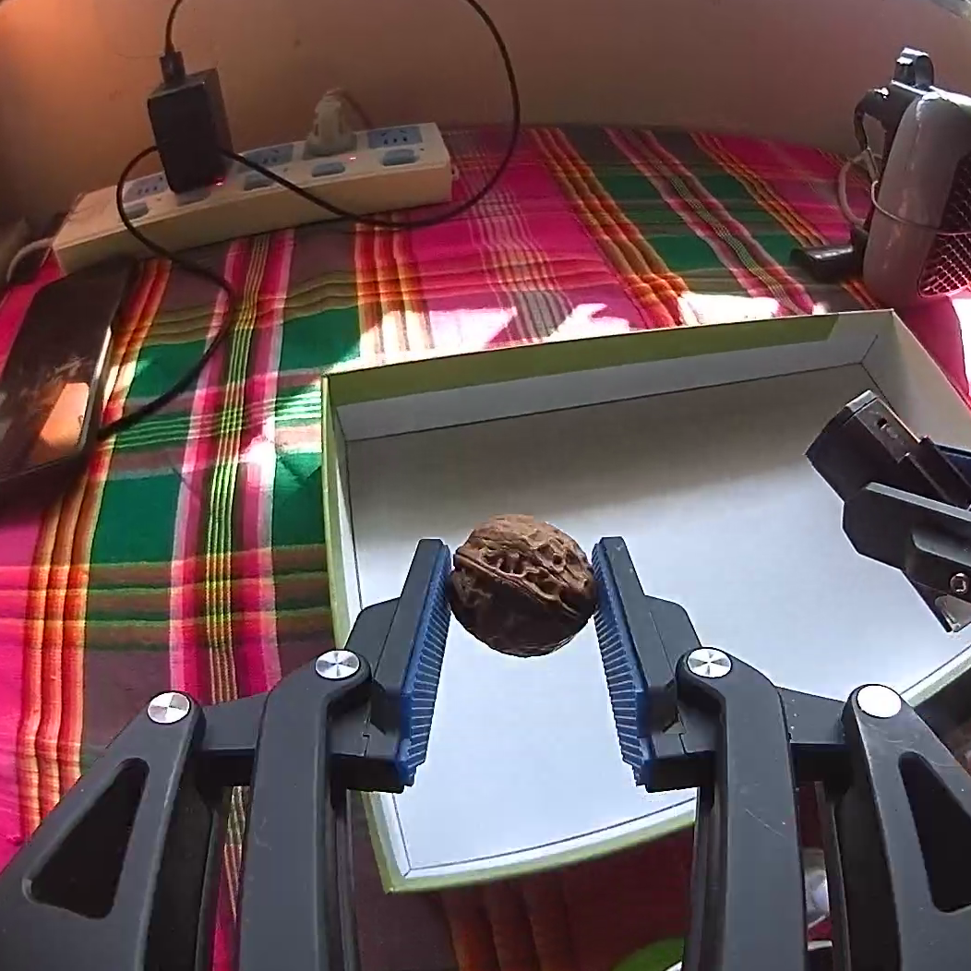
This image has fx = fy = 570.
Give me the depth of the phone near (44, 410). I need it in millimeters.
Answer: 183 millimeters
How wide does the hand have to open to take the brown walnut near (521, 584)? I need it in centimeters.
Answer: 2.8 centimeters
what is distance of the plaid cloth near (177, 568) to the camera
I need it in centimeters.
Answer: 16.1 centimeters
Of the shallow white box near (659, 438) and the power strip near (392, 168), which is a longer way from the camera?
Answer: the power strip
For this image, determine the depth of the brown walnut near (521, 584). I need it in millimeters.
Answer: 103 millimeters
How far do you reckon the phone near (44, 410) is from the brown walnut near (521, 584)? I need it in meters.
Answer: 0.223 meters
